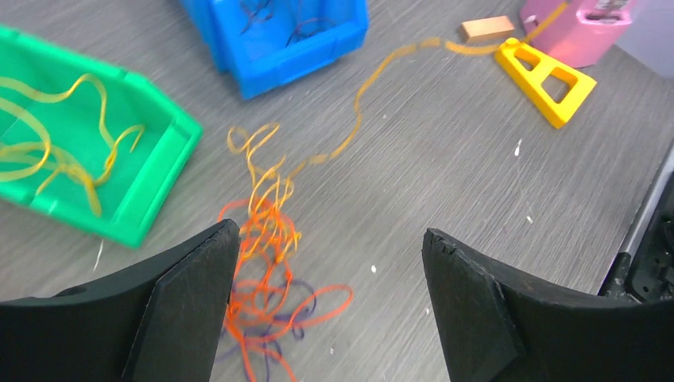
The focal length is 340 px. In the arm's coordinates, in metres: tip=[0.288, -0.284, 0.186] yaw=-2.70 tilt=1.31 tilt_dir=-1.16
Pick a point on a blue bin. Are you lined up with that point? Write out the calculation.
Blue bin: at (274, 39)
Going straight down, the gripper lands at: (305, 293)
Offset right in the image ~ -0.051 m
Offset up in the image ~ 0.286 m
Image right, in the arm's axes = (cos(yaw), sin(yaw)) = (cos(-2.70), sin(-2.70)) = (-0.904, -0.427)
Image up, in the arm's axes = (-sin(yaw), cos(yaw)) = (0.427, -0.904)
Move = offset right * image right + offset up * image up = -0.051 * (-0.904, -0.427) + 0.286 * (0.427, -0.904) = (0.168, -0.237) m
New position = tip + move = (0.288, -0.284) + (0.168, -0.237) = (0.456, -0.521) m
Length of the move = sqrt(0.168**2 + (-0.237)**2) = 0.291 m
Lined up (within 0.02 m)? 0.291 >= 0.02, so no
